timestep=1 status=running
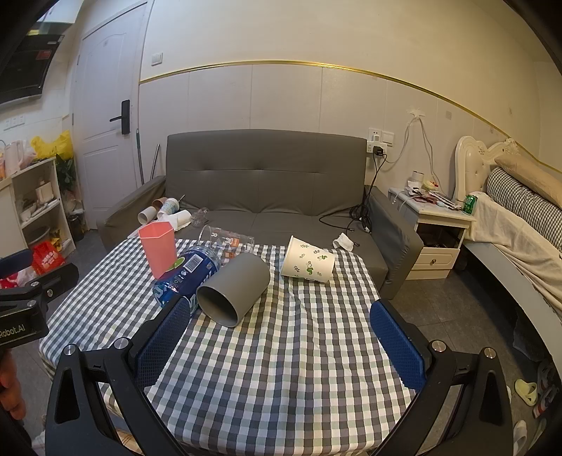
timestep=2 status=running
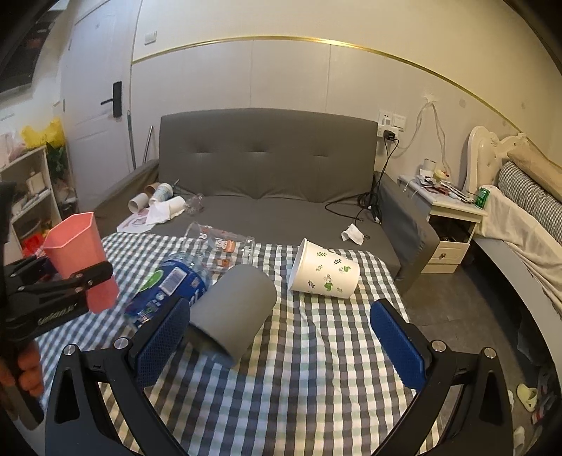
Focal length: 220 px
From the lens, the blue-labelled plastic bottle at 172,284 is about 20.8 centimeters away.
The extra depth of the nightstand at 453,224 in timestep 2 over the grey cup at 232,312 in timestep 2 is 88.9 centimeters.
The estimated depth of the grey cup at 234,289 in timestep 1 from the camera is 26.3 centimeters.
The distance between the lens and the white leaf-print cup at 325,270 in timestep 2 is 25.7 centimeters.
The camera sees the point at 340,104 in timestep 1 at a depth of 103.4 centimeters.
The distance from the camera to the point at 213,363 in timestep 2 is 19.5 centimeters.
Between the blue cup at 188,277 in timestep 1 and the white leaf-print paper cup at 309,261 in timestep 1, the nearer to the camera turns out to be the blue cup.
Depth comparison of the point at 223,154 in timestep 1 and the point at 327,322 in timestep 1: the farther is the point at 223,154 in timestep 1.
